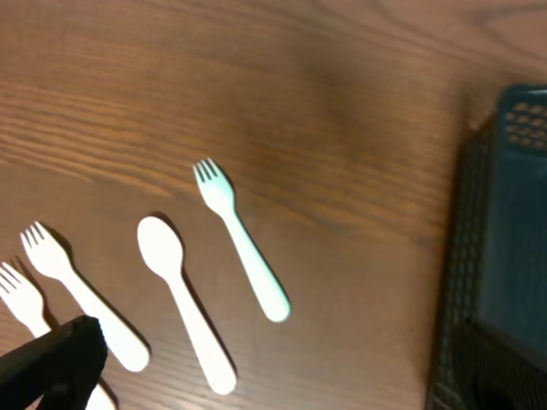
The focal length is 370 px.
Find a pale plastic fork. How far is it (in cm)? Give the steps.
Pixel: (214, 186)
Endpoints: (201, 160), (281, 320)
Size in the image = √((281 - 201)² + (320 - 160)²) = 179 px
True size ≈ 16.0 cm
Distance = focal length · true size / size in the image = 370 · 16.0 / 179 = 33.1 cm
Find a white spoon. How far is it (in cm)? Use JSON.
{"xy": [161, 248], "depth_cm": 32.2}
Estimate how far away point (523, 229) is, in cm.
33.8
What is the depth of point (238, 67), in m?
0.367
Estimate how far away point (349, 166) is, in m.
0.351
